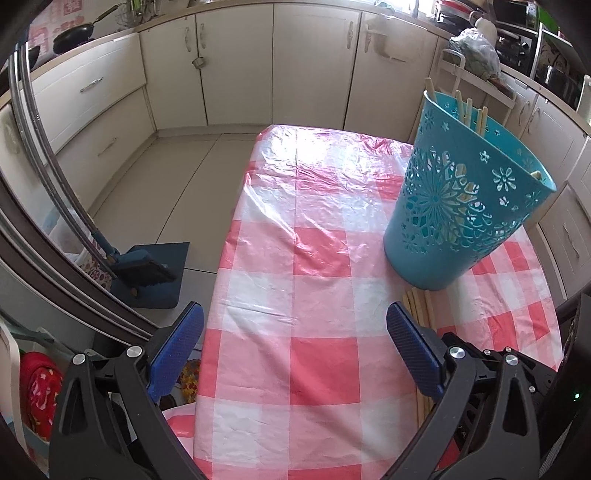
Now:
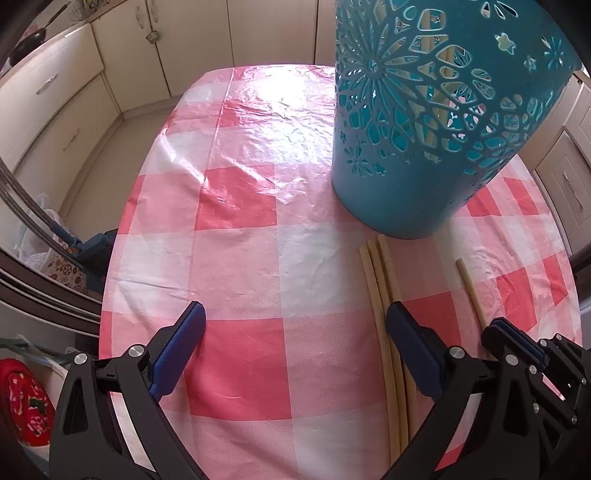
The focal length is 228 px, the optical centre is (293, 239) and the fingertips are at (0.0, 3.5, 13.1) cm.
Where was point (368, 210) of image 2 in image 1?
[408, 271]
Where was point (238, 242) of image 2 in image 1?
[326, 286]
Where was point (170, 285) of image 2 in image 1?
[277, 313]
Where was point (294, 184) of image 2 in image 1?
[361, 248]
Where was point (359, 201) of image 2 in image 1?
[403, 265]
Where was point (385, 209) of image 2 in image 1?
[420, 272]
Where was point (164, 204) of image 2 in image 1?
[264, 250]
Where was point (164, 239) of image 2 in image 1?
[268, 278]
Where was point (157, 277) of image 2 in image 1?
[265, 306]
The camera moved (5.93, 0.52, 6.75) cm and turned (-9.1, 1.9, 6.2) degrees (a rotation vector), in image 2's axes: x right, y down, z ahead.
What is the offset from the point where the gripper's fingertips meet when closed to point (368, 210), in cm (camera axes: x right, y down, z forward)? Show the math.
Match in image 1: (408, 271)
Lens distortion: too large to triangulate
Depth by eye ≈ 13.3 cm
Right of the camera ≈ 4.5 cm
Down from the camera ≈ -1.8 cm
Offset = (right, down, depth) - fingertips = (4.5, -1.8, 13.3) - (0.0, 3.5, 13.1) = (4.5, -5.3, 0.2) cm
Is that point where the fingertips would close? no
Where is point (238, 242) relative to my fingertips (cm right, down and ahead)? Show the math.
Match in image 1: (326, 286)
Lens distortion: small
With the camera's turn undone = (326, 286) rotated by (9.1, -1.9, -6.2) degrees = (321, 246)
Disparity in x = 321 - 238 = 83 px
Pixels from centre = 321 - 293 = 28 px
Depth = (focal length · move right - pixels from centre · move ahead) / disparity = (228 · 5.93 - 28 · 6.75) / 83 = (1352.04 - 189) / 83 = 1163.04 / 83 = 14.0 cm
Right of the camera = (x - centre x) · depth / focal length = (238 - 293) · 14.0 / 228 = -3.4 cm
Down from the camera = (y - centre y) · depth / focal length = (242 - 239) · 14.0 / 228 = 0.2 cm
Offset = (right, down, depth) - fingertips = (-3.4, 0.2, 14.0) - (0.0, 3.5, 13.1) = (-3.4, -3.3, 0.9) cm
Is that point where the fingertips would close? no
